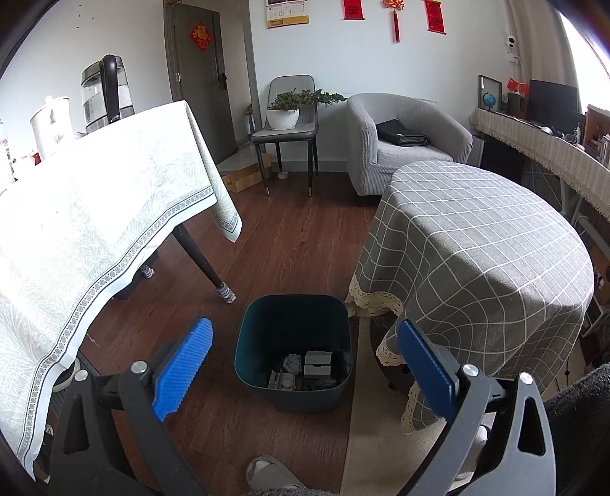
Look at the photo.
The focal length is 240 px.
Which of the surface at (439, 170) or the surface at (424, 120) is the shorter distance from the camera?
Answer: The surface at (439, 170).
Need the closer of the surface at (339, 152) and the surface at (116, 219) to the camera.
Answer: The surface at (116, 219).
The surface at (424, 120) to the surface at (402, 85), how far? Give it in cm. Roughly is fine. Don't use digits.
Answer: Thirty-five centimetres.
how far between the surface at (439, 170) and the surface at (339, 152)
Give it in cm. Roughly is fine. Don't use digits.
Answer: One hundred forty-two centimetres.
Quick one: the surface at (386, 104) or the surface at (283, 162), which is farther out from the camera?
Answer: The surface at (283, 162).
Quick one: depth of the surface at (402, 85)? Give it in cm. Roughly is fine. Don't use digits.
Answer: One hundred twenty-nine centimetres.
